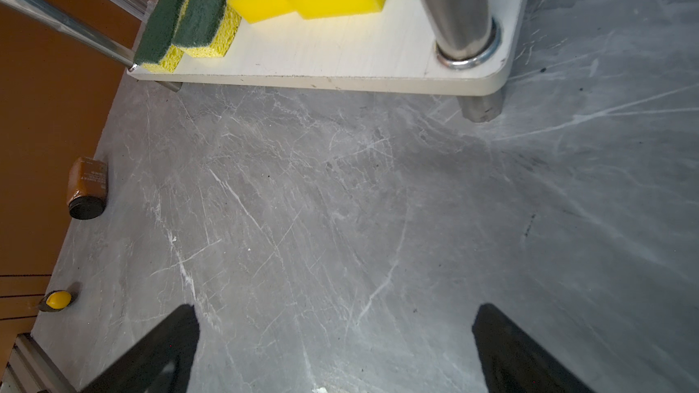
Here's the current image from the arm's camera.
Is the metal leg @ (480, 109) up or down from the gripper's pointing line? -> Up.
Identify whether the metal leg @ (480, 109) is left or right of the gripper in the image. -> Right.
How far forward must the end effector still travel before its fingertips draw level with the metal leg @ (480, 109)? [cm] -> 10.3 cm.
